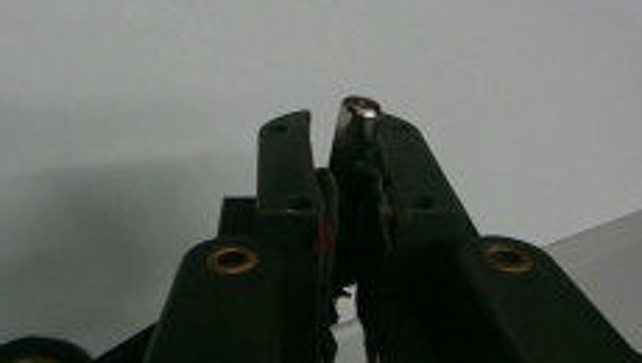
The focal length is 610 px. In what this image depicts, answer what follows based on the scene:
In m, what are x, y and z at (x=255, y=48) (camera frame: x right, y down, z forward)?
(-0.020, -0.039, 0.176)

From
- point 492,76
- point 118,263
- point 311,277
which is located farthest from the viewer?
point 492,76

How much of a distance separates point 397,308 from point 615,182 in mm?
190

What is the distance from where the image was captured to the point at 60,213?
12.1cm

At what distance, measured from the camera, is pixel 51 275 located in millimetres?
114

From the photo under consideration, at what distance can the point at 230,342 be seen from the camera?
0.060 meters

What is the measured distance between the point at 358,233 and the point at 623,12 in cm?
31.7

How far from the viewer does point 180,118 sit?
14.9 cm

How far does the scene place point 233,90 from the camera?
163 millimetres

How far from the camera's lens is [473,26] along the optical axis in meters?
0.249

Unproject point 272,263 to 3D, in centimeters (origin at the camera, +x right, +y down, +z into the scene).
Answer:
(-0.6, 1.0, 7.2)

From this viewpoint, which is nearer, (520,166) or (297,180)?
(297,180)

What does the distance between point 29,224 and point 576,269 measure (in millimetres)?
162

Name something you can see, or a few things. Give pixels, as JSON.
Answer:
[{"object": "small metal pin", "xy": [358, 113]}]

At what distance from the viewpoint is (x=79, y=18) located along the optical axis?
0.149 meters

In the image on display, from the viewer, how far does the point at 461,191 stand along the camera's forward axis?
0.191 meters

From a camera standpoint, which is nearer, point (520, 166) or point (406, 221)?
point (406, 221)

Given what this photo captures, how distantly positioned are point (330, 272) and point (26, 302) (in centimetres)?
6.0
